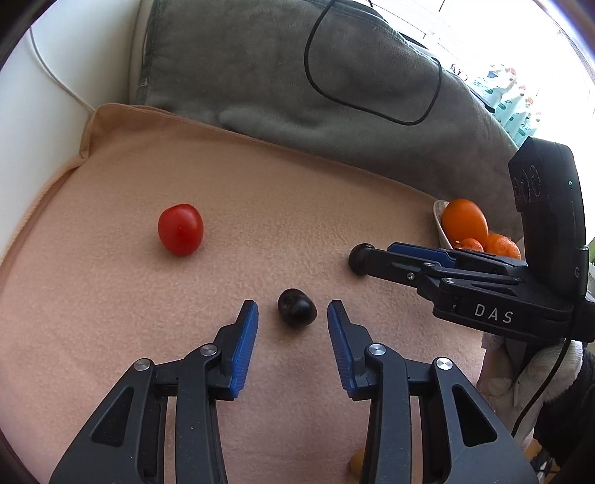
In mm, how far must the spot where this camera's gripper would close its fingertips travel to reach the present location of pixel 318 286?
33

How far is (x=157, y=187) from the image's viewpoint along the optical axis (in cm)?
16.2

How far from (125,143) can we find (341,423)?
0.300 m

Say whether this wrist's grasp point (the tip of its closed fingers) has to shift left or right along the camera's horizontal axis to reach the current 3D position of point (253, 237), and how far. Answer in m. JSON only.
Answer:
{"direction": "left", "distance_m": 0.029}

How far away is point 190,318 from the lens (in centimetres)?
11.4

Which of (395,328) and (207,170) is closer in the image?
(395,328)

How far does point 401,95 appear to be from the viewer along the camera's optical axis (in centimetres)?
19.1

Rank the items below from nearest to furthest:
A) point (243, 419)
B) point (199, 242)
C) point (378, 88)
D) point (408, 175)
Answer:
point (243, 419) < point (199, 242) < point (378, 88) < point (408, 175)

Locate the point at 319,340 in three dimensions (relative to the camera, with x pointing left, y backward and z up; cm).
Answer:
(-1.6, -13.1, -5.7)

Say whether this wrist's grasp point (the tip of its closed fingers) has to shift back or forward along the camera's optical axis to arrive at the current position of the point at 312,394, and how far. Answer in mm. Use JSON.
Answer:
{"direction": "back", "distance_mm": 23}

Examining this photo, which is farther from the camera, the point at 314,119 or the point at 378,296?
the point at 314,119

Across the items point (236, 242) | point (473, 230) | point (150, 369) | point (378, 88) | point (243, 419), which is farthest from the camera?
point (473, 230)

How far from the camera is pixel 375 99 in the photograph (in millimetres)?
198

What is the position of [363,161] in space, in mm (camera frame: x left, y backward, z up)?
(-83, -248, 102)

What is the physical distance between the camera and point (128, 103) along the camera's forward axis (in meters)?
0.174

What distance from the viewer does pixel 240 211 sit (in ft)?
0.576

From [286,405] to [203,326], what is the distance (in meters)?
0.062

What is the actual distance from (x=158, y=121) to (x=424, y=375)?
0.291 metres

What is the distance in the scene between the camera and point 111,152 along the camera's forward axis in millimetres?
163

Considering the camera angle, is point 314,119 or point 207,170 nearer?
point 207,170

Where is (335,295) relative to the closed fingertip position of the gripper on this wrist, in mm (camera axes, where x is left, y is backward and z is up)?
(-29, -26, 1)

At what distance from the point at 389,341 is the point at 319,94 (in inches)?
9.19

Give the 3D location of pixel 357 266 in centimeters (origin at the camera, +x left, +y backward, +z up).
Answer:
(-4.9, -17.1, -1.5)

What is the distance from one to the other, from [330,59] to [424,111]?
0.125 meters

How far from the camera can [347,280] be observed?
0.169 m

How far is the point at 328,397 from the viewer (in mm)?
108

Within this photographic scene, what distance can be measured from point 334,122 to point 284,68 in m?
0.081
